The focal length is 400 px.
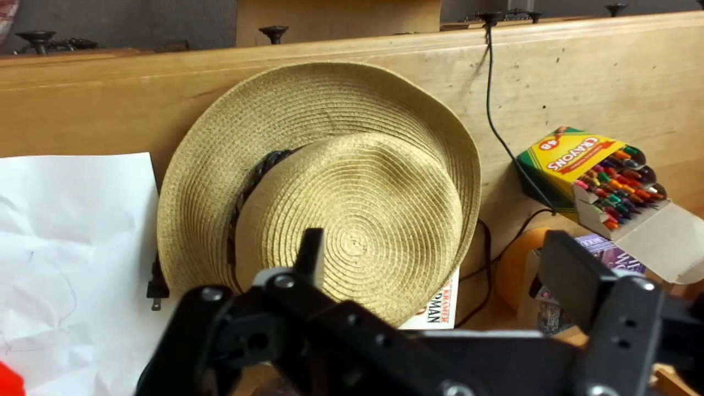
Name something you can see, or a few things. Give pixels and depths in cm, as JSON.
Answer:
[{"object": "paper", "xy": [76, 241], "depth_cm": 33.7}, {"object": "hat", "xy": [352, 214], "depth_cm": 31.6}, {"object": "crayon box", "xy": [572, 152], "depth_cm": 42.8}]

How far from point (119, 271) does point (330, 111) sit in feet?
0.771

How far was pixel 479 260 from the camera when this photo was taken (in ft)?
1.671

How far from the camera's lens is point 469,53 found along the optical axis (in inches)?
15.79

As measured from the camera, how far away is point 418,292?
1.008 ft

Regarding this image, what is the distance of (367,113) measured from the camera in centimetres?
38.3

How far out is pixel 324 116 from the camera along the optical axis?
0.373 m

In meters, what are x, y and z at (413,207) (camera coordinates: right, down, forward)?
(0.048, 0.007, 0.332)

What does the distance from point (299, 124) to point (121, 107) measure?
0.143 metres

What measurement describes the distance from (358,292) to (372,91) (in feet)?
0.623

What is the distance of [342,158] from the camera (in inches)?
11.70

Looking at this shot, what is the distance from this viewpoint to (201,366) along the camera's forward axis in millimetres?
83

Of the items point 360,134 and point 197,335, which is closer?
point 197,335

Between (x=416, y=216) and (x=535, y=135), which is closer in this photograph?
(x=416, y=216)

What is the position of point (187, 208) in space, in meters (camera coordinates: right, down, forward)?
(-0.147, 0.008, 0.352)

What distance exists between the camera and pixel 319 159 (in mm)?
289

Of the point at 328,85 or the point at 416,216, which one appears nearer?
the point at 416,216

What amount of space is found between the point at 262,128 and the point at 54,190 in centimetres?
17.0
